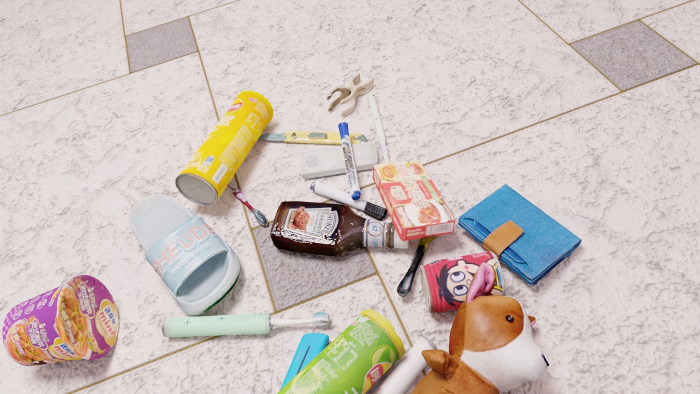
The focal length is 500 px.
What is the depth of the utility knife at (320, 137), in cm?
85.8
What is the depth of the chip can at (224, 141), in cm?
81.5
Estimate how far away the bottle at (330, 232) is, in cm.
71.7
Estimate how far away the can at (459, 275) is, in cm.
63.0
